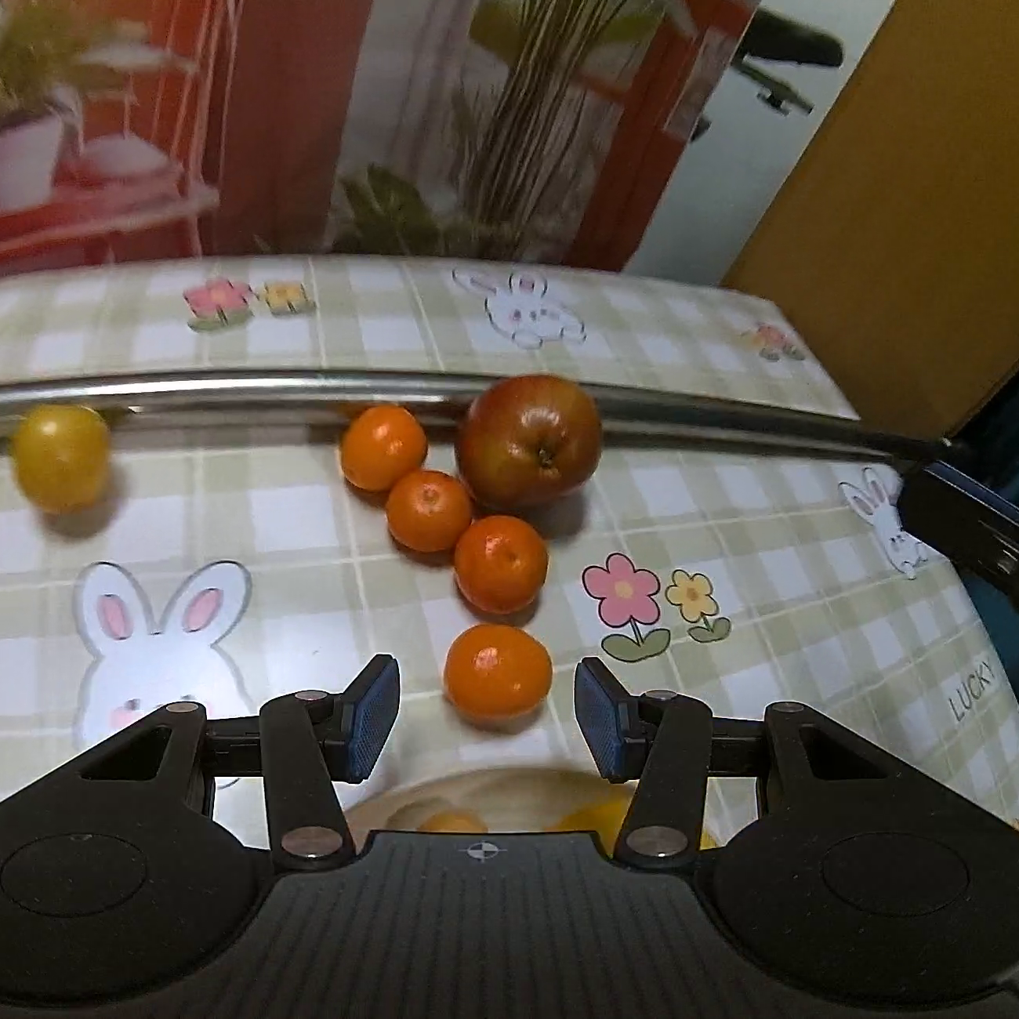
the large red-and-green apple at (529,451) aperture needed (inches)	2.5
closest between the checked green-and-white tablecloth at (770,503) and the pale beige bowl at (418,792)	pale beige bowl
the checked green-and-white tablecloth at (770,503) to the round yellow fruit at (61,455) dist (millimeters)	379
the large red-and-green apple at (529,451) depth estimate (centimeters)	23.2
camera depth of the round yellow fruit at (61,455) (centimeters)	18.0
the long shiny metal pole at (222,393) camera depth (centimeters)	23.5
